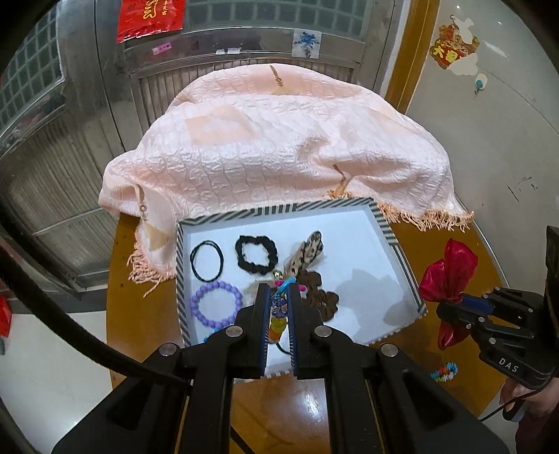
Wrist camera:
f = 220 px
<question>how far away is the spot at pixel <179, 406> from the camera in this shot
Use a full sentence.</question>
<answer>The estimated depth of the spot at pixel <179, 406> from the camera is 4.7 centimeters.</answer>
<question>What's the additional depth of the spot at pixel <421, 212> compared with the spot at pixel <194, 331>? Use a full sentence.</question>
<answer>The camera's distance to the spot at pixel <421, 212> is greater than its distance to the spot at pixel <194, 331> by 15.2 centimeters.</answer>
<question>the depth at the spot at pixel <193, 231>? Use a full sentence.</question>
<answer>The spot at pixel <193, 231> is at a depth of 31.3 centimeters.</answer>
